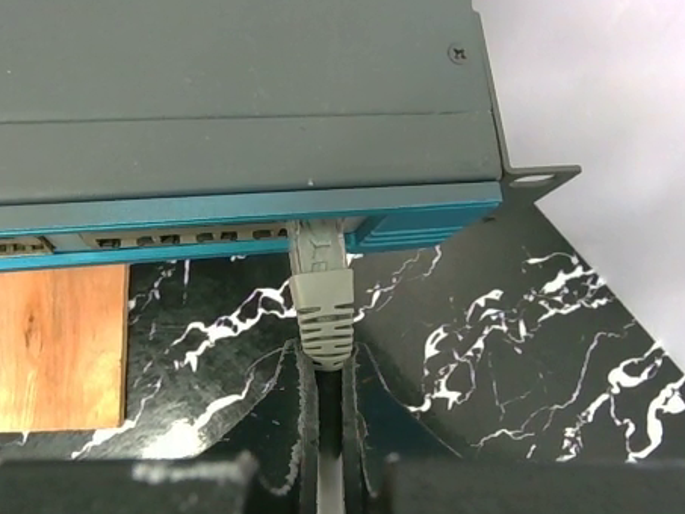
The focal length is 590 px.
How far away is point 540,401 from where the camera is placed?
17.22 inches

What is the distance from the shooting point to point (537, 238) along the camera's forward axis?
0.46m

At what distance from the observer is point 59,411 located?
1.241 feet

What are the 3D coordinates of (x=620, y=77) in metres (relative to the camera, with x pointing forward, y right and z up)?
(0.323, 0.151, 0.097)

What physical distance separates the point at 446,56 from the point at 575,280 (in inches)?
14.34

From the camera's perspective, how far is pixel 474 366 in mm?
435

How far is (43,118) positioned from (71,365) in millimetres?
311

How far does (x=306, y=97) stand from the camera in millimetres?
128

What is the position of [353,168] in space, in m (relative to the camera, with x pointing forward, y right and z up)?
(0.126, 0.002, 0.019)

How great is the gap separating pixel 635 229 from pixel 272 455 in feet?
1.25

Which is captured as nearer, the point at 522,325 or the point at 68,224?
the point at 68,224

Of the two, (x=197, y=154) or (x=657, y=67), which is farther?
(x=657, y=67)

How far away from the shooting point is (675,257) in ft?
1.25

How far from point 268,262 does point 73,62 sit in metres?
0.31

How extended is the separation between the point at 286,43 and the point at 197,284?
308 mm

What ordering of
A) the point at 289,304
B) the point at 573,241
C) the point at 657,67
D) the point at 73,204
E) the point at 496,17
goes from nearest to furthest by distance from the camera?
1. the point at 73,204
2. the point at 657,67
3. the point at 496,17
4. the point at 289,304
5. the point at 573,241

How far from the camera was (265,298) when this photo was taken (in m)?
0.42

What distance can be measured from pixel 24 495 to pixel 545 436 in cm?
45.0

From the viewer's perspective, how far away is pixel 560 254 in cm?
46.2

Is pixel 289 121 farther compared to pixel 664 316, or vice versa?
pixel 664 316

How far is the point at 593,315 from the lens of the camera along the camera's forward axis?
1.497 ft

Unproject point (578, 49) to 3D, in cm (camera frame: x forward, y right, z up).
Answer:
(33.3, 13.2, 11.6)

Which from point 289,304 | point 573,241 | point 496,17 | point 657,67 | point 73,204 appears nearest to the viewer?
point 73,204
